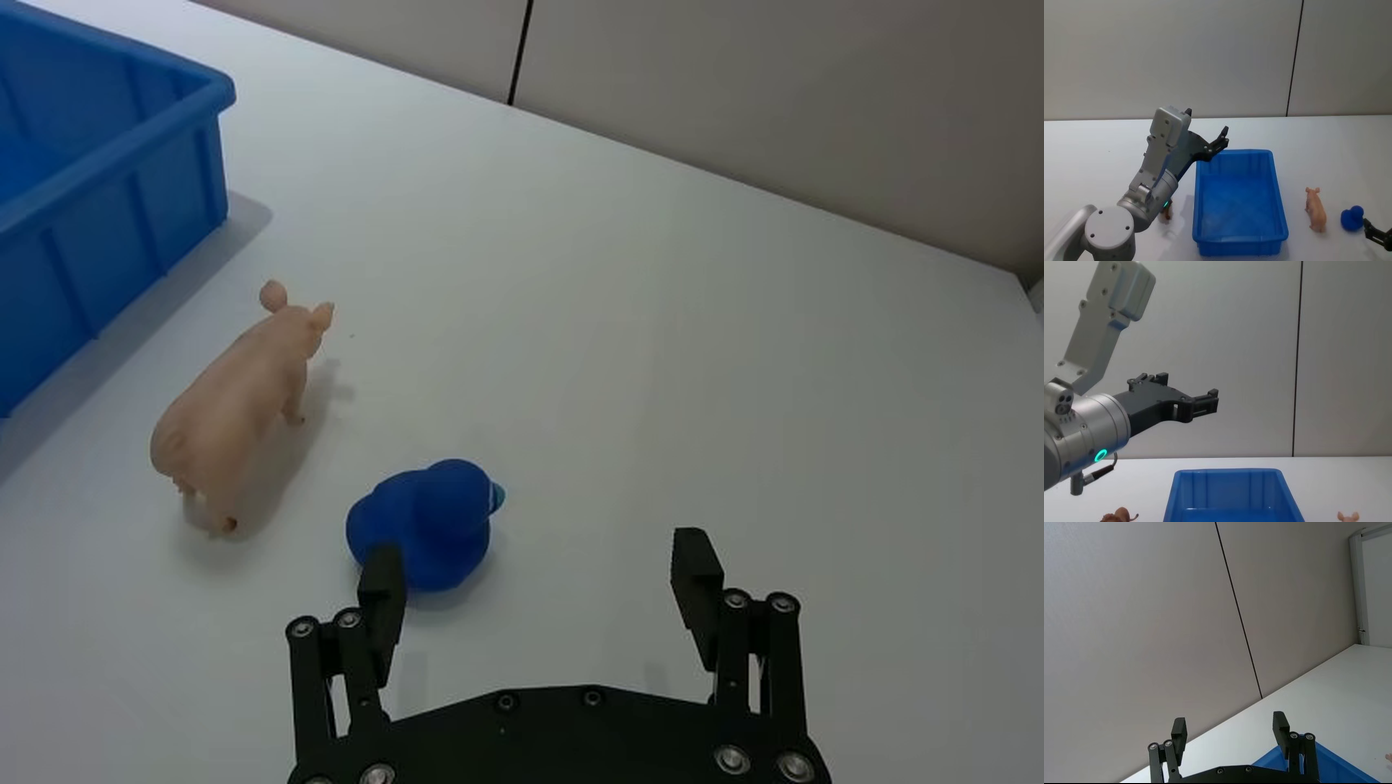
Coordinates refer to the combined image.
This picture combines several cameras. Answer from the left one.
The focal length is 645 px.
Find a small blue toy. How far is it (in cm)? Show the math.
Location: (424, 522)
Edges: (373, 490), (485, 551)
Size in pixels = √((485 - 373)² + (551 - 490)²) = 128 px
Physical size ≈ 4.3 cm
Depth = focal length × physical size / size in pixels = 645 × 4.3 / 128 = 21.7 cm
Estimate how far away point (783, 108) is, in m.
0.467
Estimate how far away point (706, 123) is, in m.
0.489
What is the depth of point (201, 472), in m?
0.203
